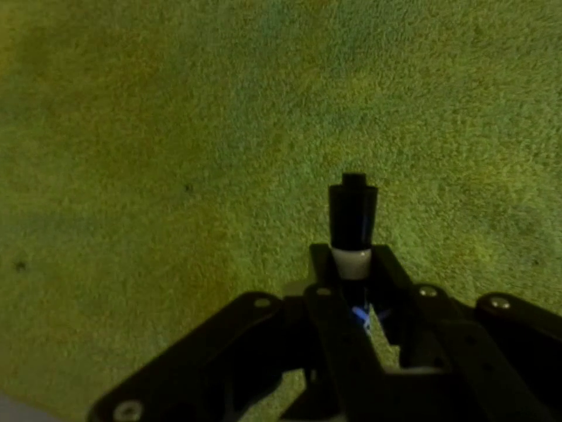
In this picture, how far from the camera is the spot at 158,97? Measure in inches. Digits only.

8.4

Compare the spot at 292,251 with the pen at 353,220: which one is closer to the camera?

pen at 353,220

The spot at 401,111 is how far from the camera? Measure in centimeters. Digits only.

20.1

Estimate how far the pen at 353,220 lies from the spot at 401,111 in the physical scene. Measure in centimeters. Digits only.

7.5

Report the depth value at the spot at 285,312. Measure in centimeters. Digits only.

12.5

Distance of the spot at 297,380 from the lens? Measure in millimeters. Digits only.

225

